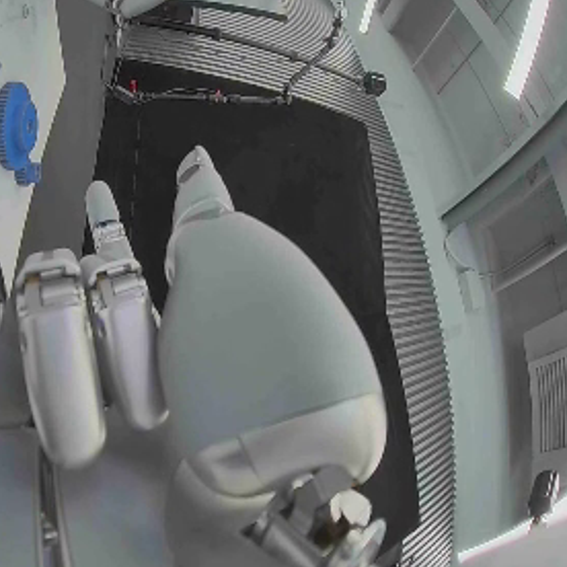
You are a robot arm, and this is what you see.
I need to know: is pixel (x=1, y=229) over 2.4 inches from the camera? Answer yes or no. Yes
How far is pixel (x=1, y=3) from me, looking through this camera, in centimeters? The z-distance from the camera to pixel (x=1, y=3) is 7.8 centimeters.
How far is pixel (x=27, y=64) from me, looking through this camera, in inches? The depth of pixel (x=27, y=64) is 5.5 inches.
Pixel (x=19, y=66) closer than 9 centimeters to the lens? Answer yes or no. No
